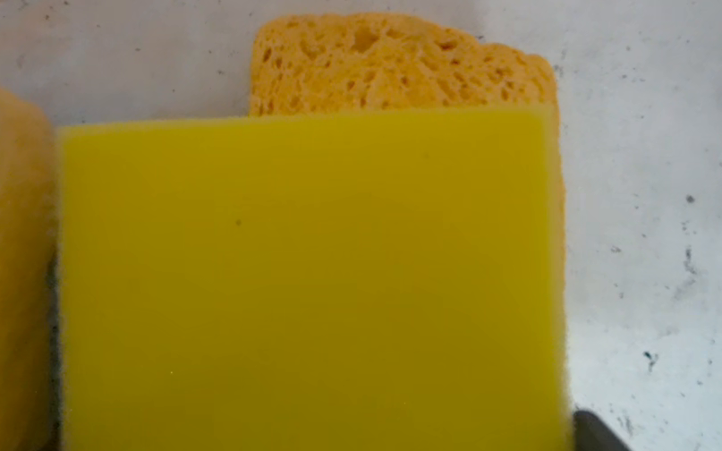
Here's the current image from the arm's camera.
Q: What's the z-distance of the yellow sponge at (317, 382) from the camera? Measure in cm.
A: About 8.5 cm
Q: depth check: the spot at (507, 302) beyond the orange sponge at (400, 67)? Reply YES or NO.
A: NO
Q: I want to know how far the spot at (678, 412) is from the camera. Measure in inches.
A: About 6.8 in
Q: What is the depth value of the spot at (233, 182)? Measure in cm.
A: About 8.1 cm
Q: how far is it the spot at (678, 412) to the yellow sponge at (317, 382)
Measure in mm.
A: About 127 mm
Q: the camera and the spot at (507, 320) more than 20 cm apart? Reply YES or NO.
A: NO
